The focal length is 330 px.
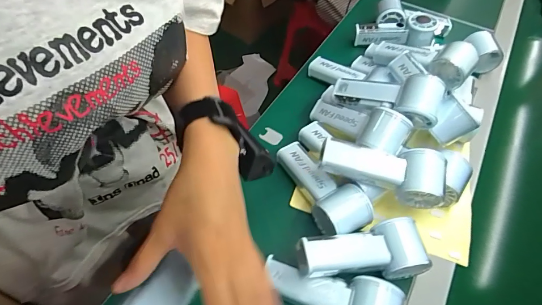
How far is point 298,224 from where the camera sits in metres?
0.454

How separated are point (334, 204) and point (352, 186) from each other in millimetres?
32

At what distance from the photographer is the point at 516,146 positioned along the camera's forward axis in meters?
1.415

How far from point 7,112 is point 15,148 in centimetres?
2.5

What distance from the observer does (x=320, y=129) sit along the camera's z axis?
510 mm

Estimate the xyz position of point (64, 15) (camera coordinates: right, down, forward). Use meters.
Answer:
(-0.115, -0.076, 0.187)

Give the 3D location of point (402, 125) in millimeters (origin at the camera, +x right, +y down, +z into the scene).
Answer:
(173, -36, 440)

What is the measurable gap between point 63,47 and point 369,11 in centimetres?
74.7

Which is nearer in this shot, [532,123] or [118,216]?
[118,216]

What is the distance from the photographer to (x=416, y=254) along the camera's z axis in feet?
1.259

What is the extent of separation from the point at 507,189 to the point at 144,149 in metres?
1.443

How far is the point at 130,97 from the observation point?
0.228 metres

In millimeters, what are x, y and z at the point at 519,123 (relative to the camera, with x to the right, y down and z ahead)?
(1071, -123, 1443)

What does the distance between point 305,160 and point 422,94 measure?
0.584ft

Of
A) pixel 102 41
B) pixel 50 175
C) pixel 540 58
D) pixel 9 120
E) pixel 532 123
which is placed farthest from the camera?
pixel 540 58

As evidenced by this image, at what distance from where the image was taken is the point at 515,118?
4.941 feet

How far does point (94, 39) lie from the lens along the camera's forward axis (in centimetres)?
19.7

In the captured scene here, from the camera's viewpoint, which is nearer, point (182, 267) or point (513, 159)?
point (182, 267)

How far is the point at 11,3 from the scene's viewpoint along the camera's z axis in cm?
16.7

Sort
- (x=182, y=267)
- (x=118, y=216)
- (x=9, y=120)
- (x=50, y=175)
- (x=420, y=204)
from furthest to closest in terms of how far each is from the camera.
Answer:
(x=118, y=216), (x=420, y=204), (x=182, y=267), (x=50, y=175), (x=9, y=120)

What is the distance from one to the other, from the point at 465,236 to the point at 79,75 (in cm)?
46.5

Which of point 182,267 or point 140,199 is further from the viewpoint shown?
point 140,199

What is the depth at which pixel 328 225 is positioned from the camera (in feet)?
1.331
